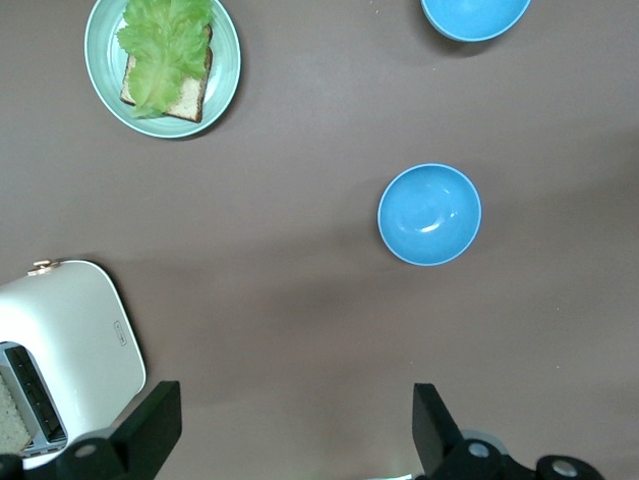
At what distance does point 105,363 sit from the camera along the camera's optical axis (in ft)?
1.710

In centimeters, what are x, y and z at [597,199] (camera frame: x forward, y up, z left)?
(54.7, 5.7, -39.2)

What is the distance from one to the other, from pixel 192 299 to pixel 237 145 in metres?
0.240

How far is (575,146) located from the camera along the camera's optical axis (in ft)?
1.743

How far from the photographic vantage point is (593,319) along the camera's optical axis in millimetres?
588

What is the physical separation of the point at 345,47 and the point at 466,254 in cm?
33.1

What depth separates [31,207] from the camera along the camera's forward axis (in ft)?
1.883

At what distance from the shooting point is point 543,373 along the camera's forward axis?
61.1cm

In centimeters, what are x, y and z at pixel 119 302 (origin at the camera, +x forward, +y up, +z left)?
(58.9, -9.3, 29.9)

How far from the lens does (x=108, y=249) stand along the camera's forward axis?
586 mm

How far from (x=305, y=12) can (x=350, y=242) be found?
0.308 meters

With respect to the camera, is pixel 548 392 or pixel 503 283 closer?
pixel 503 283

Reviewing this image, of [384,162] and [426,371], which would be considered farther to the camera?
[426,371]

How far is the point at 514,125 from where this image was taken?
1.733ft

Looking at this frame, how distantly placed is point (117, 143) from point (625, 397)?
0.864 m

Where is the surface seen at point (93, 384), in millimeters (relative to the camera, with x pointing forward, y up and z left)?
(489, -180, 282)

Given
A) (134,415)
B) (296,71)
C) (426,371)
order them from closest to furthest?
(134,415) < (296,71) < (426,371)

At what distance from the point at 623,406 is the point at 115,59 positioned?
912mm

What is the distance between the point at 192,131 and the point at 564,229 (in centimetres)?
53.7

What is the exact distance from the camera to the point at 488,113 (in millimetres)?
526

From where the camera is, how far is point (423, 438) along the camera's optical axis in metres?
0.130

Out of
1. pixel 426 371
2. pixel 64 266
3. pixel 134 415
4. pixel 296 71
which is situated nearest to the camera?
pixel 134 415

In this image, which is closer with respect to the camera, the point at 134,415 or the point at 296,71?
the point at 134,415
